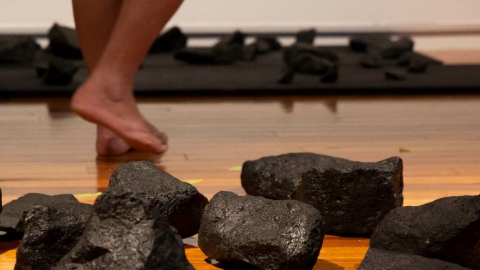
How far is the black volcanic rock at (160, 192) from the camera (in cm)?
159.6
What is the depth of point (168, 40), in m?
4.066
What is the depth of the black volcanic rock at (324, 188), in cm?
162.4
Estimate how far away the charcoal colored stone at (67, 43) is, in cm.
379.3
